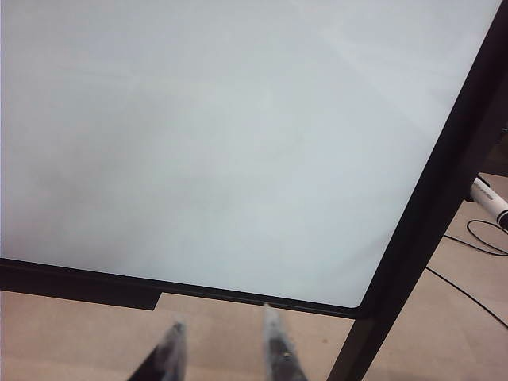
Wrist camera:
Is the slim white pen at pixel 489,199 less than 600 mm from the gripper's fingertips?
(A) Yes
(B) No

A

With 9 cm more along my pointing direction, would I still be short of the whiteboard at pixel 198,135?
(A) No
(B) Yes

B

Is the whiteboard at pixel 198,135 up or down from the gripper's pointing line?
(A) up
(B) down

B

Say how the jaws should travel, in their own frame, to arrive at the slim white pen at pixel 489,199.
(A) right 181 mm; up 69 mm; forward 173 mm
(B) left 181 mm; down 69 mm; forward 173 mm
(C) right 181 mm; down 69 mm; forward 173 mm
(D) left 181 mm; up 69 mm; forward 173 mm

C

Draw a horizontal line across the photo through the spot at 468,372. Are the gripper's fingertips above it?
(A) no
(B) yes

B

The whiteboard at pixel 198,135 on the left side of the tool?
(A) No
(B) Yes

B

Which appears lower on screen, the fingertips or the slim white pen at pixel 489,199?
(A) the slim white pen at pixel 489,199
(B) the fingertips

B

